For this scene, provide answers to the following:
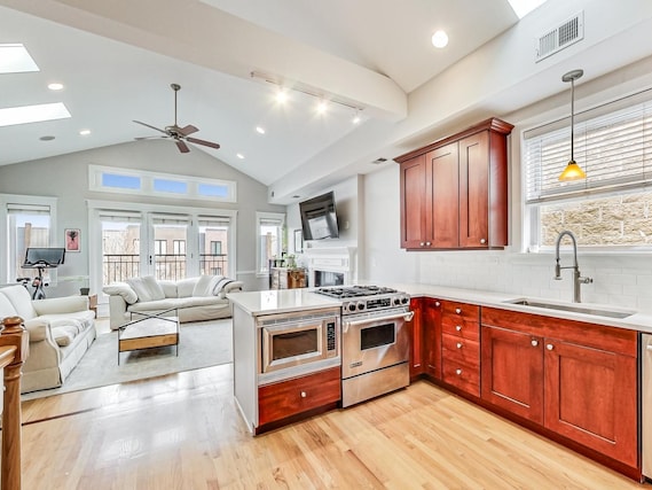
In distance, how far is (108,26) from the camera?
6.88 ft

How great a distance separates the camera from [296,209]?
8.11 meters

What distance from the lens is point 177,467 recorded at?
2.00m

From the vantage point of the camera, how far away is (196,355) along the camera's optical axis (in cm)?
411

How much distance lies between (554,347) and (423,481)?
123cm

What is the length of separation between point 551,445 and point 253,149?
20.5 ft

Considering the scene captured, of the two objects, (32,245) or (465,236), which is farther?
(32,245)

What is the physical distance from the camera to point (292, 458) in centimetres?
206

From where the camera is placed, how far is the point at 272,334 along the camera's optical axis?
2.28 metres

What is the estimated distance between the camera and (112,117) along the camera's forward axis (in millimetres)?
5337

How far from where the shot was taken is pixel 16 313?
379 centimetres

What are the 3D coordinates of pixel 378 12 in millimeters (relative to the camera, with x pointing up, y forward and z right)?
(2027, 2703, 465)

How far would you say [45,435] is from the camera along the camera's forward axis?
237 cm

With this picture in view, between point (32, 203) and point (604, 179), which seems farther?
point (32, 203)

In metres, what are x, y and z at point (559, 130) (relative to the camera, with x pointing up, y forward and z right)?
(0.97, 2.56, 1.98)

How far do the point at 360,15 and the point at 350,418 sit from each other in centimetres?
348

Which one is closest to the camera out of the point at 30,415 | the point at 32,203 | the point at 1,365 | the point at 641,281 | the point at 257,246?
the point at 1,365

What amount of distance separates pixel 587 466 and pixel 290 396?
1975 mm

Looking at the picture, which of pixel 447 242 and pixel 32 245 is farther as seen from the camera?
pixel 32 245

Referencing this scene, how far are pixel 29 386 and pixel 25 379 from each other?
76 millimetres

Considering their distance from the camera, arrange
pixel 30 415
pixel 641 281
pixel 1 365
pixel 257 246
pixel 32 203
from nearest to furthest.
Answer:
pixel 1 365
pixel 641 281
pixel 30 415
pixel 32 203
pixel 257 246

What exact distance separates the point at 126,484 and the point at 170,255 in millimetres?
6056

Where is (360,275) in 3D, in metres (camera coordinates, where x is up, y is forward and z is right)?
(-0.52, 5.24, 0.59)
